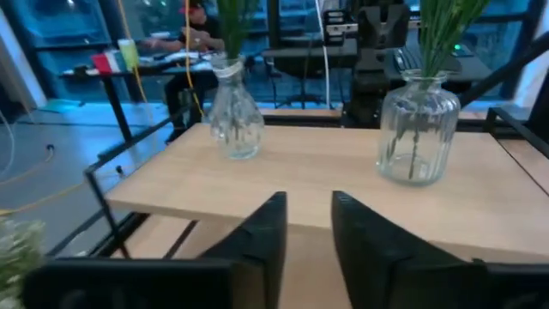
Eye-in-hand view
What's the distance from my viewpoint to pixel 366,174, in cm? 28.4 cm
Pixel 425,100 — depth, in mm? 234 mm
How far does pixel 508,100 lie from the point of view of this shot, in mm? 2851 mm
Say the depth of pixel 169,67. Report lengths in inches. 80.9 in
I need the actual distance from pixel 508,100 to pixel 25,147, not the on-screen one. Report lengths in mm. 5234 mm
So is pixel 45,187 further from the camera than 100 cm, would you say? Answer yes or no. yes
